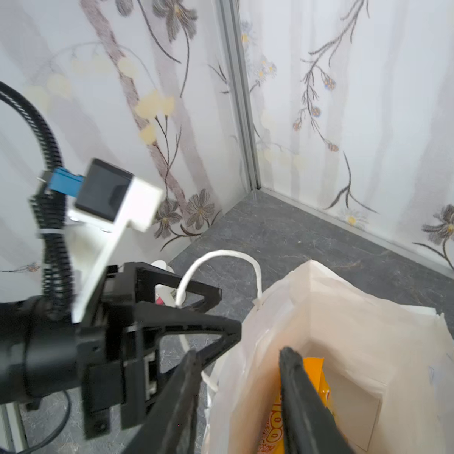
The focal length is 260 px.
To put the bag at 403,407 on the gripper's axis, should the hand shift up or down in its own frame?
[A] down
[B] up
[A]
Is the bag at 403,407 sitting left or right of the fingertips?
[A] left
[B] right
[B]
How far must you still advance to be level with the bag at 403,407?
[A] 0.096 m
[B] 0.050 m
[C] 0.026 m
[A]
